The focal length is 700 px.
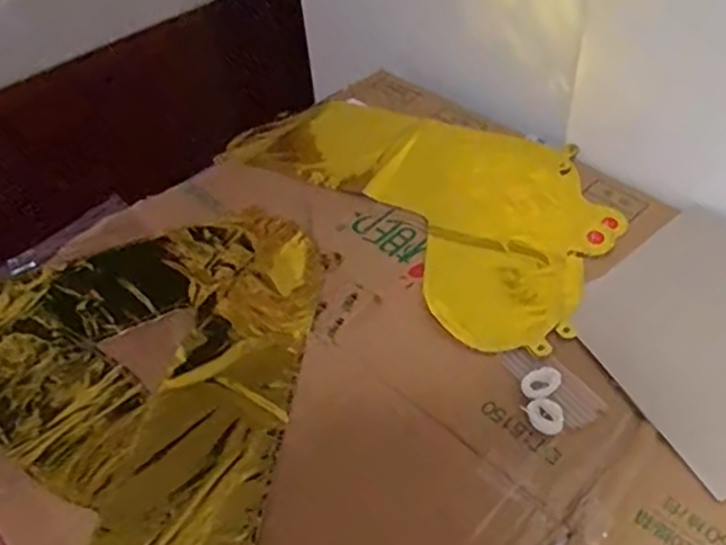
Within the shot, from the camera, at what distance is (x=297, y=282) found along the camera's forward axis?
23.39 inches

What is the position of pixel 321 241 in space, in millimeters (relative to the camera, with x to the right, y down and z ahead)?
(-37, -28, 626)

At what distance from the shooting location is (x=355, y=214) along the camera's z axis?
650mm

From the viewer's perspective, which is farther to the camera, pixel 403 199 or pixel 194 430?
pixel 403 199

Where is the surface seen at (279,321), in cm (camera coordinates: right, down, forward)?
(-6.6, 3.9, 56.3)

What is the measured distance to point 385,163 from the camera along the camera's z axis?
700mm

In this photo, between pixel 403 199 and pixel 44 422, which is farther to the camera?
pixel 403 199

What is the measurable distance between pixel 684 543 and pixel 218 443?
1.029 ft

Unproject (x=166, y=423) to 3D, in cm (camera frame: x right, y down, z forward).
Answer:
(-14.2, 10.9, 51.5)

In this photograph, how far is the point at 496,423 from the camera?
49.6cm

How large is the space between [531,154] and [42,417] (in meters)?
0.51

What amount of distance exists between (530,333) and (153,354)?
0.965 ft

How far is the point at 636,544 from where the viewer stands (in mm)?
429

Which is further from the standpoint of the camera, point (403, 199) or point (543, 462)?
point (403, 199)

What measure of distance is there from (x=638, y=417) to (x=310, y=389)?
0.776 feet

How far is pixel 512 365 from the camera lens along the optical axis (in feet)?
1.72

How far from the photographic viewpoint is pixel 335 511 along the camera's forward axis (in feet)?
1.49

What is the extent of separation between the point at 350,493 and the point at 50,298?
1.071ft

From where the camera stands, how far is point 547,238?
0.62 m

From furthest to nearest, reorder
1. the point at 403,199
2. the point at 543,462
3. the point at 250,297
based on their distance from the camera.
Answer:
the point at 403,199 → the point at 250,297 → the point at 543,462

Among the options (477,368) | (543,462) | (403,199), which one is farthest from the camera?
(403,199)

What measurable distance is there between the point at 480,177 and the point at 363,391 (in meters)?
0.27

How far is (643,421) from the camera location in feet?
1.60
